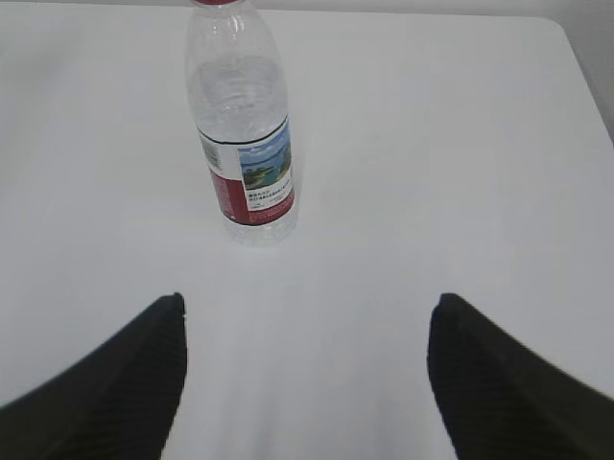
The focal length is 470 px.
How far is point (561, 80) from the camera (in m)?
0.520
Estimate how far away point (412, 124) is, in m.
0.482
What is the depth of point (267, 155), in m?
0.314
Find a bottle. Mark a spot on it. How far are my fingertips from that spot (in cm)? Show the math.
Where the fingertips would meet: pixel (304, 311), depth ≈ 12.1 cm
Bottle: pixel (240, 125), depth ≈ 29.0 cm
Forward = object depth - fingertip depth = 29.0 - 12.1 = 16.9 cm
Right of the fingertips ≈ -4.1 cm
Down from the fingertips ≈ -7.9 cm
Straight-line distance = sqrt(forward^2 + right^2 + down^2) = sqrt(16.9^2 + (-4.1)^2 + (-7.9)^2) = 19.1 cm
